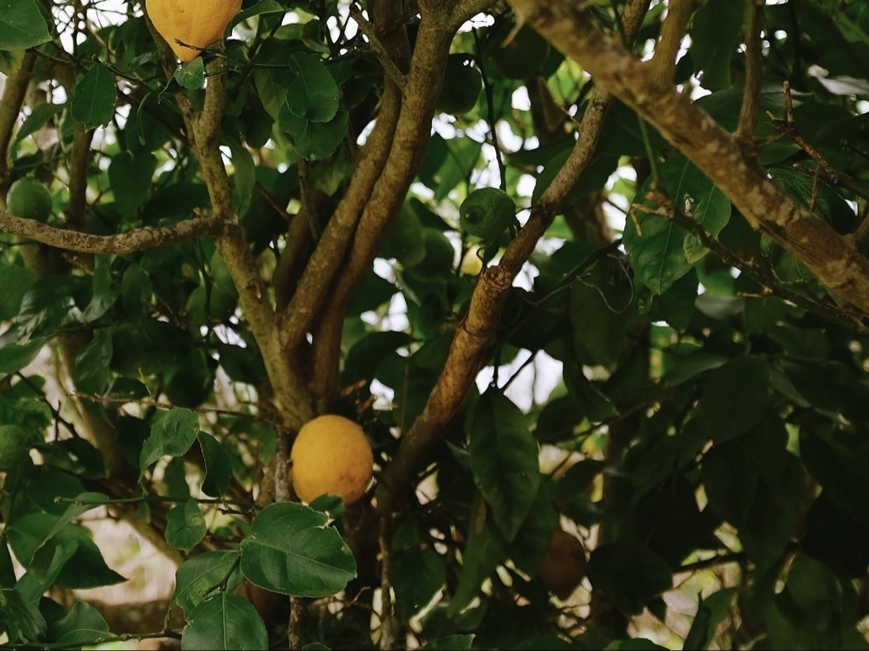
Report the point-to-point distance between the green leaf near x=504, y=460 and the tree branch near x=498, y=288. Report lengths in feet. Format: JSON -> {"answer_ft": 0.6}
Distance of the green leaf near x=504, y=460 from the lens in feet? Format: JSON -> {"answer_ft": 4.2}
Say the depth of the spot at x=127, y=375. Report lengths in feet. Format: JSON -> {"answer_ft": 4.6}
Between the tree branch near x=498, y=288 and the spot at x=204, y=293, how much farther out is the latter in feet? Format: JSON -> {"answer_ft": 0.9}
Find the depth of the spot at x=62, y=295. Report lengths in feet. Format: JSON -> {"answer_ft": 4.6}
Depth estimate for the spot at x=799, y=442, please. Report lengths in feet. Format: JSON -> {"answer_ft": 4.6}
